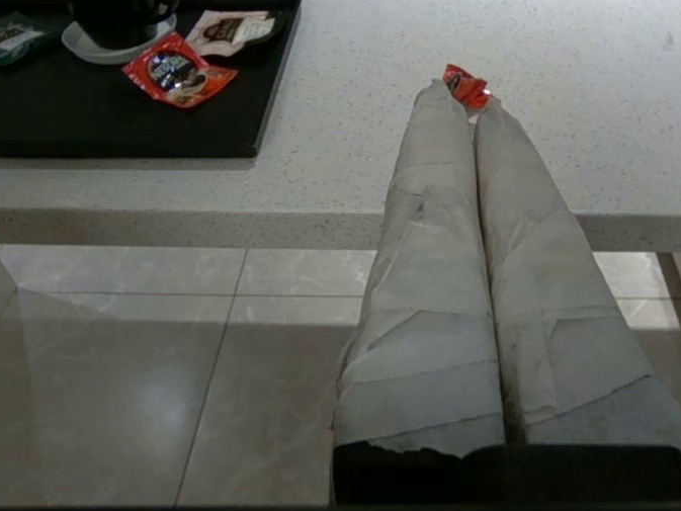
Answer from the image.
| required jaw opening for the red sachet seen at (171, 71) | 7 cm. |
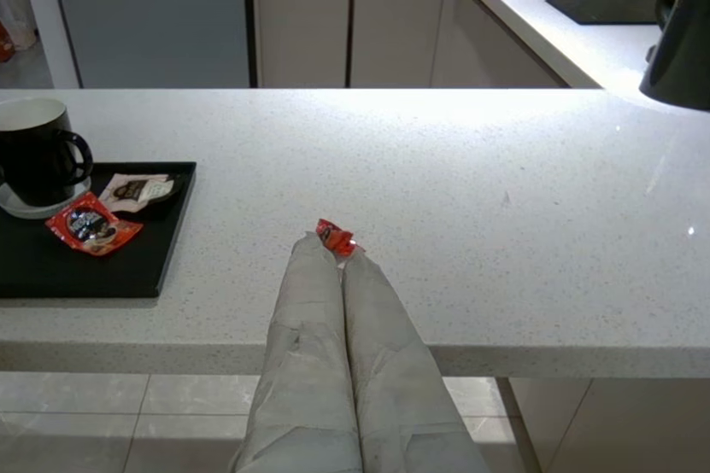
| required jaw opening for the small red sachet seen at (86, 224) | 7 cm. |
